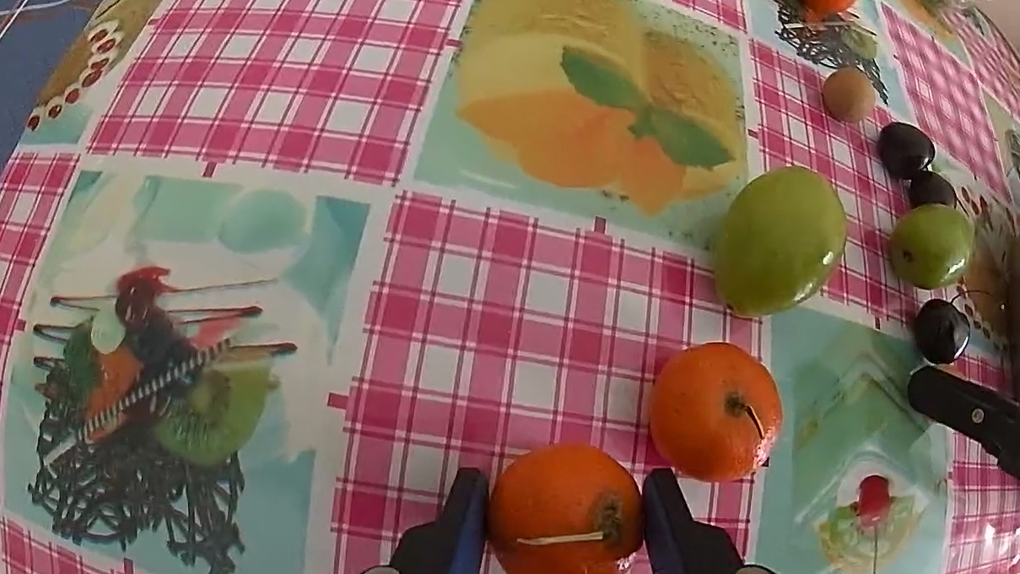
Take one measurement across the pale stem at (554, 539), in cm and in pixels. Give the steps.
Actual size: about 1.8 cm
Edge pixels: (517, 543), (605, 535)
Size in pixels = sqrt((605 - 517)^2 + (543 - 535)^2) = 88 px
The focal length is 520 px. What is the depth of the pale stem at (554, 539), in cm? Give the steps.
Depth = focal length * actual size / size in pixels = 520 * 1.8 / 88 = 10.6 cm
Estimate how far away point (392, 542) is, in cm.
12.2
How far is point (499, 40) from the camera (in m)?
0.16
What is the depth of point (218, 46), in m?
0.13
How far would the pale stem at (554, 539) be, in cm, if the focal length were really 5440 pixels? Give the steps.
Depth = focal length * actual size / size in pixels = 5440 * 1.8 / 88 = 111.3 cm
